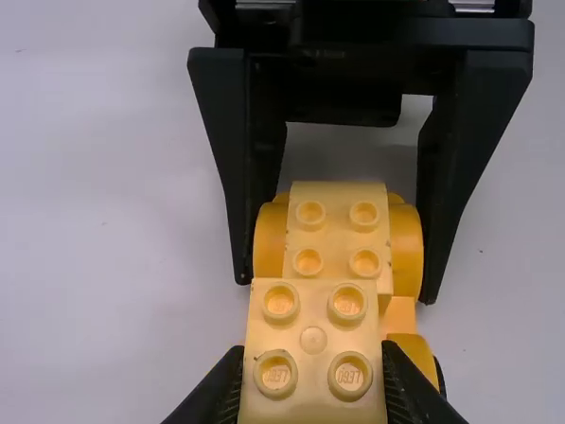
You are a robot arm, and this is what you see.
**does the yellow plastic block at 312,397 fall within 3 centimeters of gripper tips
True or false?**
True

